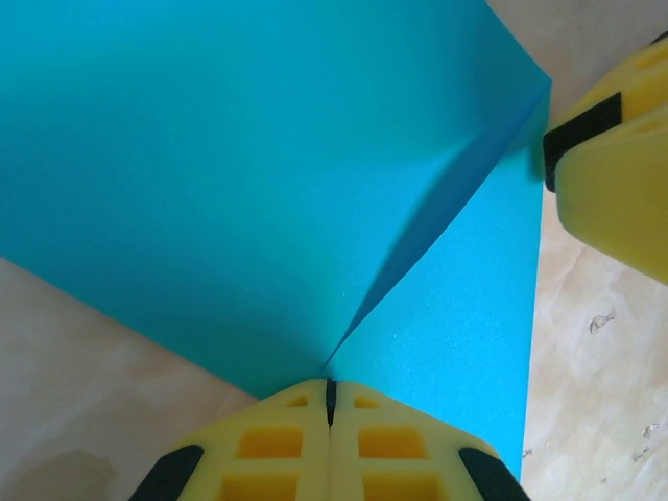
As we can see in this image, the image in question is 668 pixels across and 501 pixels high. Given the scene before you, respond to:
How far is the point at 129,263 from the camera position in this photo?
7.2 cm

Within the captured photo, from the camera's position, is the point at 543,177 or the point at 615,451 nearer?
the point at 543,177

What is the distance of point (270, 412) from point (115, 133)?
0.182 feet

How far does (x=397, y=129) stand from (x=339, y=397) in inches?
2.27

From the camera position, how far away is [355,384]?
0.288 ft

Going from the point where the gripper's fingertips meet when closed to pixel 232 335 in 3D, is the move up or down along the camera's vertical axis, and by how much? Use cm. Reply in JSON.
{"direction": "up", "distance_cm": 1.8}

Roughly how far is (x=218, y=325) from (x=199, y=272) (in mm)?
11

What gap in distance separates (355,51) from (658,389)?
0.181 meters

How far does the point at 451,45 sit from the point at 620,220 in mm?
53

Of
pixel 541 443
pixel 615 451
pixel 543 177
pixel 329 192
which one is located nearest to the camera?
pixel 329 192

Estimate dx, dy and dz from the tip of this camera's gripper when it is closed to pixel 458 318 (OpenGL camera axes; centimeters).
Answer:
(3.4, 1.7, -1.5)

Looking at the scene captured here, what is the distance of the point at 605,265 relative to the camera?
0.437 ft

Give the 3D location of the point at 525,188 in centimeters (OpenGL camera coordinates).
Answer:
(5.4, 1.8, -11.0)

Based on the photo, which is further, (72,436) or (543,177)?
(543,177)

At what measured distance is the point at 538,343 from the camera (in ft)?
0.412

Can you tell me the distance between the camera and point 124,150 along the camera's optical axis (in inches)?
2.68

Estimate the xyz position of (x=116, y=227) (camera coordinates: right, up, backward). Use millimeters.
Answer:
(-36, 5, -70)

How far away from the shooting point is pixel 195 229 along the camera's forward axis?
7.5 cm

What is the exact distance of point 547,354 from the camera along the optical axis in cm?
12.9

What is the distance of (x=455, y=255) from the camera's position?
10.4cm

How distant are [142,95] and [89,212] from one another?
21mm

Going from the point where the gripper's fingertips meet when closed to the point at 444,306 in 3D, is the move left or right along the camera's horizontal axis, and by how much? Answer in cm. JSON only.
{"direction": "right", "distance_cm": 2.9}

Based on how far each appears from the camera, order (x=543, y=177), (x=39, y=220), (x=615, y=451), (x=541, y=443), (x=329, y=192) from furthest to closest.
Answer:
(x=615, y=451)
(x=541, y=443)
(x=543, y=177)
(x=329, y=192)
(x=39, y=220)

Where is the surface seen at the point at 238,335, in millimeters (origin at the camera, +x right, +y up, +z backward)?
(-18, -16, -83)

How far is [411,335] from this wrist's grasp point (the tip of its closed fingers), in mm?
26

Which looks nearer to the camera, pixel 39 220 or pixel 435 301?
pixel 39 220

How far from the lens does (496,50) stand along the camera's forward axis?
0.320ft
